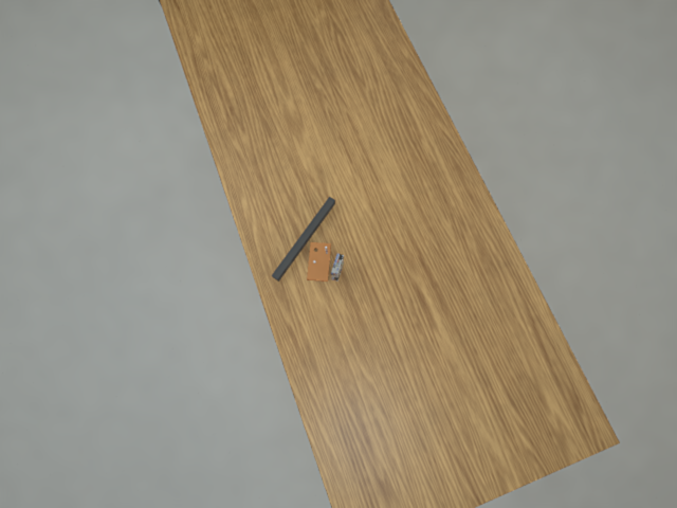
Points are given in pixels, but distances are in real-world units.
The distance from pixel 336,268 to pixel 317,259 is 9 cm.
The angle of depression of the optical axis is 74°.
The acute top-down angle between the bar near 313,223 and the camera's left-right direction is 56°.
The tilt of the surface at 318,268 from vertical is 89°.
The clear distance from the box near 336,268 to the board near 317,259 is 1 cm.
